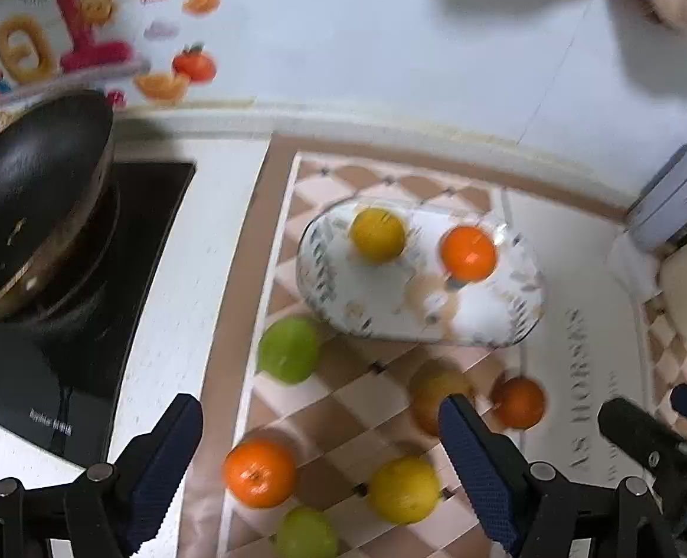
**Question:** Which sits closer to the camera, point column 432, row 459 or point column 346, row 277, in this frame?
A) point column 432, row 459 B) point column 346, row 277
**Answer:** A

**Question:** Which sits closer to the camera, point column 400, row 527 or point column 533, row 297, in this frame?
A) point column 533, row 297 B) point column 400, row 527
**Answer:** B

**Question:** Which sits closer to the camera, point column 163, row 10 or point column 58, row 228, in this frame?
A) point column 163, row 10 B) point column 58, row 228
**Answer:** B

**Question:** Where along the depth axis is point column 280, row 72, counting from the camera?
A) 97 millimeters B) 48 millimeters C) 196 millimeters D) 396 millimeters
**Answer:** D

